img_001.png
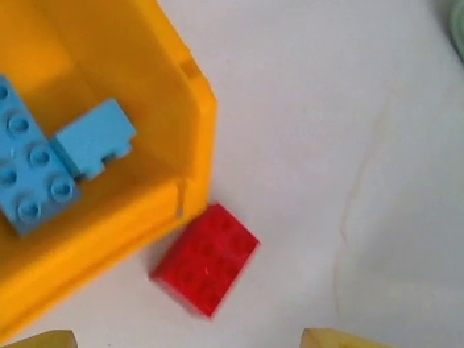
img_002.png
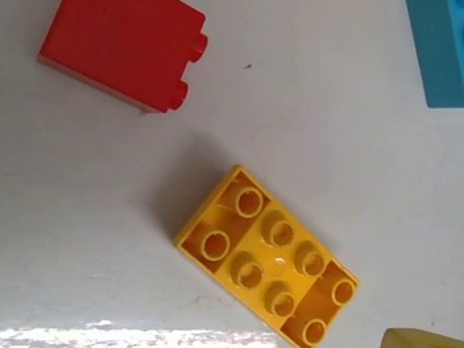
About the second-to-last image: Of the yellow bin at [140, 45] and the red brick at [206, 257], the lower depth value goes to the yellow bin.
